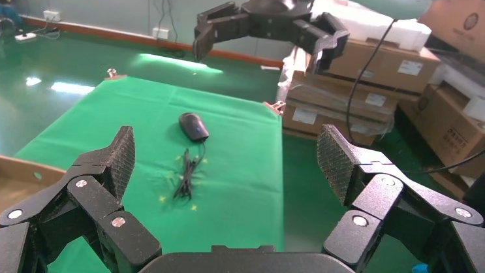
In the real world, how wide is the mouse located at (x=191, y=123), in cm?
5.4 cm
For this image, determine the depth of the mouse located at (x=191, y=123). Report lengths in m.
0.740 m
